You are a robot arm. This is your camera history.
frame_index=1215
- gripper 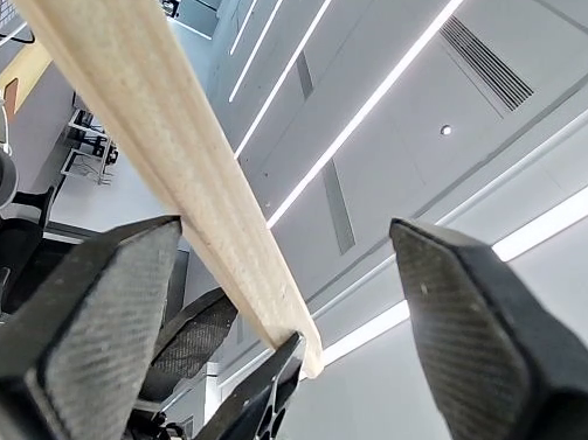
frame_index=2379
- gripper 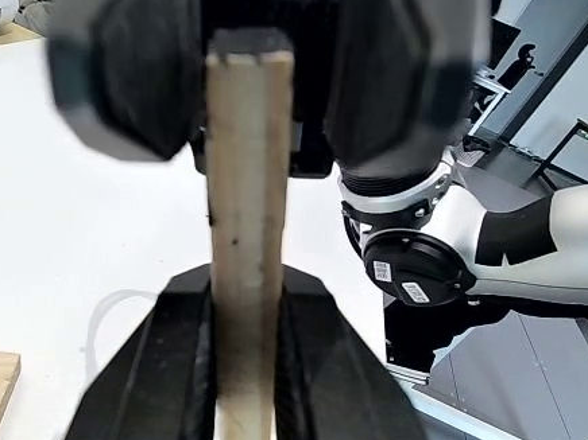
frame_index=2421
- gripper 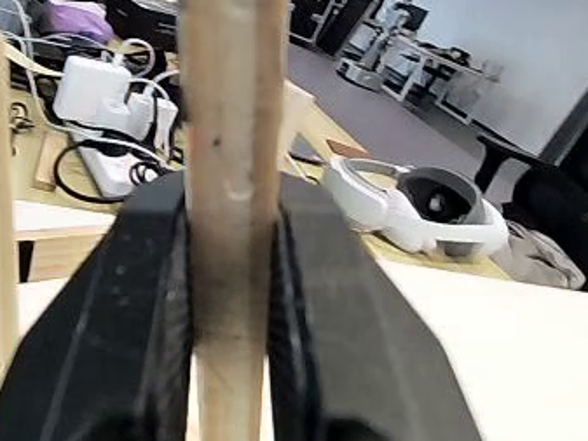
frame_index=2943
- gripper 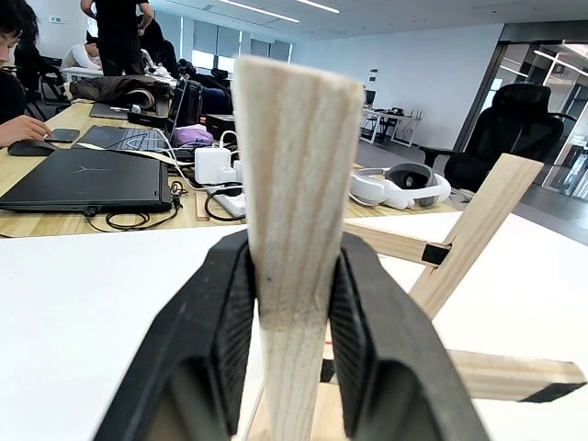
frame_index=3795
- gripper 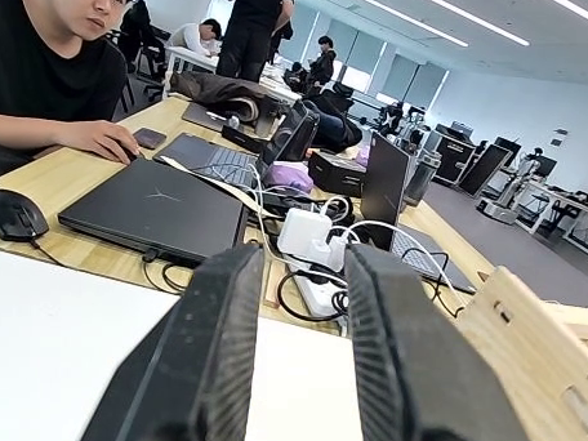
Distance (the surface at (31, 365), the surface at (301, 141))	0.977 m.
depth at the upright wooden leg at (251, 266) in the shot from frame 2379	0.070 m.
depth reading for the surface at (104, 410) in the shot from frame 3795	0.055 m.
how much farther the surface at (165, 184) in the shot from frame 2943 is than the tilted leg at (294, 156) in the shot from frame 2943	0.551 m.
